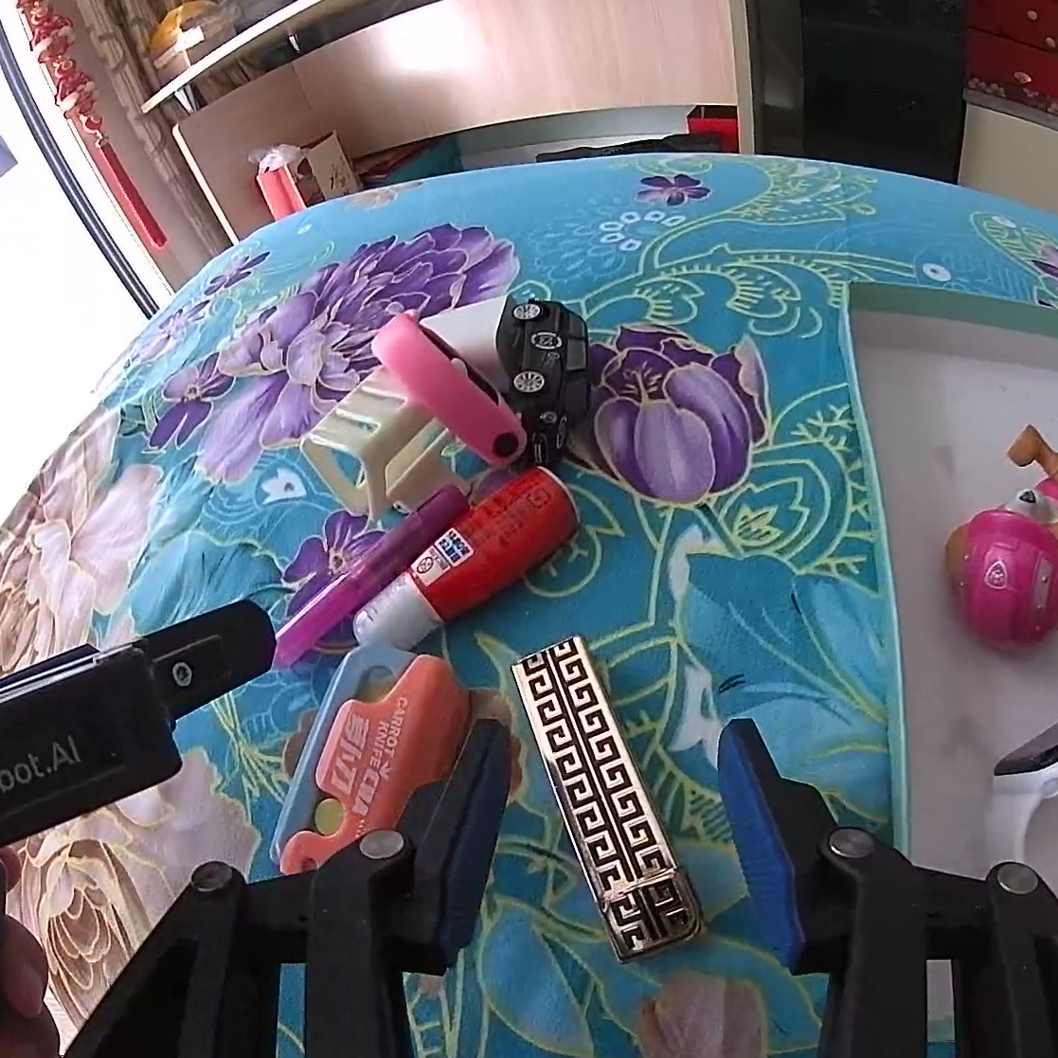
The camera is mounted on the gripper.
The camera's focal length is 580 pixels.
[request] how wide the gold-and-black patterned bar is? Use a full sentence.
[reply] To grasp the gold-and-black patterned bar, the gripper must open about 2.0 centimetres.
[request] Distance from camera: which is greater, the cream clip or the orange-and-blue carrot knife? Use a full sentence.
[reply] Ranking the cream clip and the orange-and-blue carrot knife by depth, the farther comes out as the cream clip.
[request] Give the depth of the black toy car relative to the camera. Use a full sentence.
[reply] In this image, the depth of the black toy car is roughly 18.4 centimetres.
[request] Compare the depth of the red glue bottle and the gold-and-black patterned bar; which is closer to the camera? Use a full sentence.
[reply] Of the red glue bottle and the gold-and-black patterned bar, the shallower in depth is the gold-and-black patterned bar.
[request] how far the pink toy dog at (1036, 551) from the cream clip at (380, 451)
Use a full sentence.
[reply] A string stretched from the pink toy dog to the cream clip would measure 17.4 centimetres.
